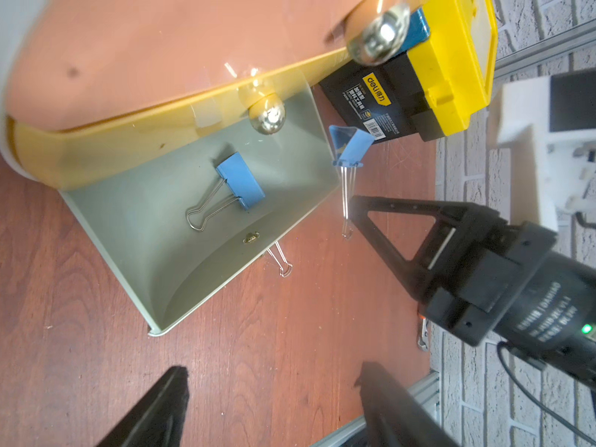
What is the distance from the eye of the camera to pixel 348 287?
44.0 centimetres

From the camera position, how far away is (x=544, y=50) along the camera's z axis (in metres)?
0.604

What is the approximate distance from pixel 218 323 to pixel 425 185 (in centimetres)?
61.9

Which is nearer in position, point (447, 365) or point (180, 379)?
point (180, 379)

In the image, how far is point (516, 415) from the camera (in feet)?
1.918

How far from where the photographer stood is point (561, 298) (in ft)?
0.489

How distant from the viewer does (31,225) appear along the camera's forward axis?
0.170 meters

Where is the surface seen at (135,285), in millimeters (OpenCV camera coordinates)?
(-101, 36, 147)

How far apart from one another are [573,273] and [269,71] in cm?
19.1

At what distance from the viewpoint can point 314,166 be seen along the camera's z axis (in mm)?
273

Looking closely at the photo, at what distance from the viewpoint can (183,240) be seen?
22.2 centimetres

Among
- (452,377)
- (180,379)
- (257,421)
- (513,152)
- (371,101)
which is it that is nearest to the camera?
(180,379)

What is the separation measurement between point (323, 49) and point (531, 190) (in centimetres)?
14.1

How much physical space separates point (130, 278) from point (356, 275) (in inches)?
14.90

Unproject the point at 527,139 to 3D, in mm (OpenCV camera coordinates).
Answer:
(135, -46, 163)

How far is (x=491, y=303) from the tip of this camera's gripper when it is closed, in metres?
0.125

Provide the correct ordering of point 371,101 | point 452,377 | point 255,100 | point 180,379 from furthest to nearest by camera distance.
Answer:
point 452,377
point 371,101
point 255,100
point 180,379

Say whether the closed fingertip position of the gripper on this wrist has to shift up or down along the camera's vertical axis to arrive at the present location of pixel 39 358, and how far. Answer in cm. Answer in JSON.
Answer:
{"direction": "down", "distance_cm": 4.4}

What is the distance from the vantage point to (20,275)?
0.542 feet

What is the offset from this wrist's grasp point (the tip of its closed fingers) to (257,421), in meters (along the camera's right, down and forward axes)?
(-0.044, 0.180, 0.211)

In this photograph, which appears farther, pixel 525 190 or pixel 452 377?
pixel 452 377

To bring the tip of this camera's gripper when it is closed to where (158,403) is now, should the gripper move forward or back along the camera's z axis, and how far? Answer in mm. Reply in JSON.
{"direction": "back", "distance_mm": 26}

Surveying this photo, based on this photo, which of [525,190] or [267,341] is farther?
[267,341]

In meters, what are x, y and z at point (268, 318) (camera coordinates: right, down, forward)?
(-0.040, 0.116, 0.321)

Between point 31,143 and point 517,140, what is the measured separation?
0.770 ft

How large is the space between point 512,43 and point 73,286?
89.5 centimetres

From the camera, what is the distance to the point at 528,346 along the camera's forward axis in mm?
158
